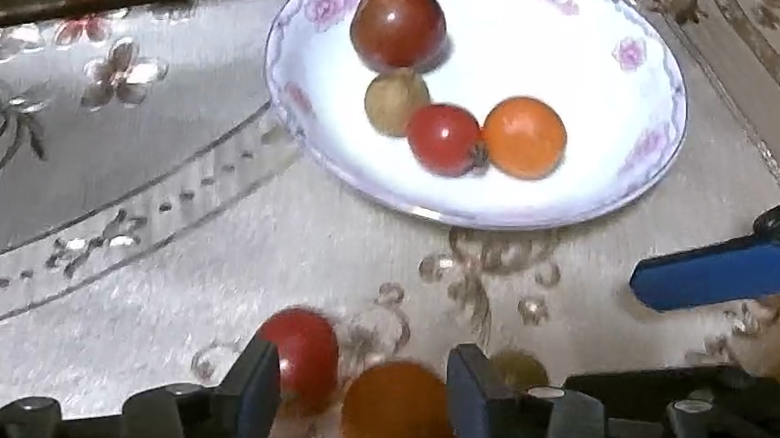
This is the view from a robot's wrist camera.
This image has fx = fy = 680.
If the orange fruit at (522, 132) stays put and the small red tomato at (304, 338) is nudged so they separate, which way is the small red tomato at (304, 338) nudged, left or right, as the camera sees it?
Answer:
left
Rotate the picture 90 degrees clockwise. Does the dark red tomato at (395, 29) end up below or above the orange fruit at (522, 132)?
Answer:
above
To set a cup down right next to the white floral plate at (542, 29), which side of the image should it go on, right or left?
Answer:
right
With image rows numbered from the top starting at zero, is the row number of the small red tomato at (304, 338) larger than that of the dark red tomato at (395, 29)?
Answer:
yes
